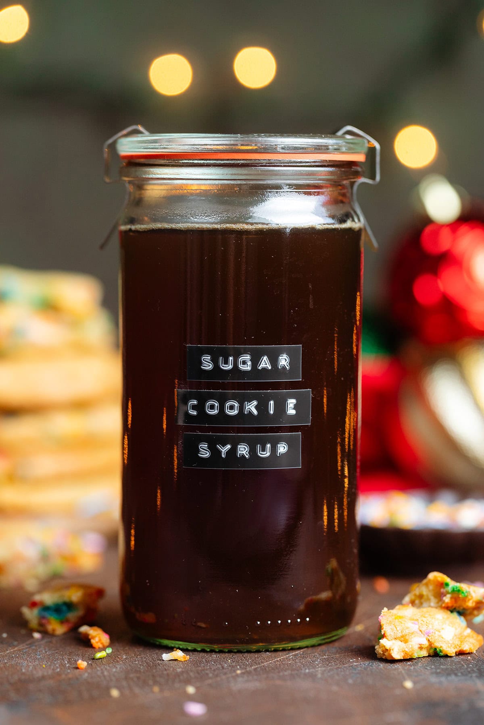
Prompt: Any idea how far the broken cookie piece at (x=62, y=607) is from the orange rubber gasket at (x=241, y=155)?
Response: Straight line: 13.3 cm.

Prompt: Any idea how far the glass jar at (x=240, y=388) is from the jar rim at (x=240, y=146)?
Response: Straight line: 6.1 cm.

Prompt: Any idea how far the jar base at (x=249, y=647) is from the black label sticker at (x=243, y=408)?
Response: Straight line: 6.2 cm.

Prompt: What's the grasp width for the glass jar?
Response: Roughly 5.9 cm.

Prompt: From end to end, how long is the broken cookie piece at (x=62, y=607)?
Response: around 2.2 cm

